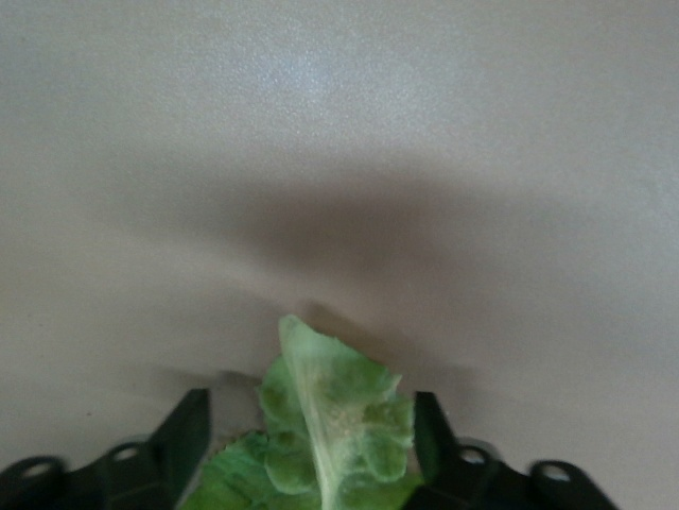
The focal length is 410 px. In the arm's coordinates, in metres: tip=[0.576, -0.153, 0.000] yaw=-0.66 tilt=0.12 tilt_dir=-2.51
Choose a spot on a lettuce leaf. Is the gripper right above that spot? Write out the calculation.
Lettuce leaf: at (331, 452)
Going straight down, the gripper lands at: (315, 406)
Offset right in the picture ≈ 0.007 m
Offset up in the picture ≈ -0.006 m
Picture right, in the arm's axes = (cos(yaw), sin(yaw)) = (cos(-0.66), sin(-0.66)) = (0.790, -0.613)
Picture up, in the arm's axes = (-sin(yaw), cos(yaw)) = (0.613, 0.790)
Move = offset right × picture right + offset up × picture up = 0.007 × (0.790, -0.613) + (-0.006) × (0.613, 0.790) = (0.002, -0.009) m
New position = tip + move = (0.576, -0.153) + (0.002, -0.009) = (0.578, -0.162) m
Length of the move = √(0.002² + (-0.009)²) = 0.009 m
Lined up (within 0.02 m)? 0.009 < 0.02, so yes
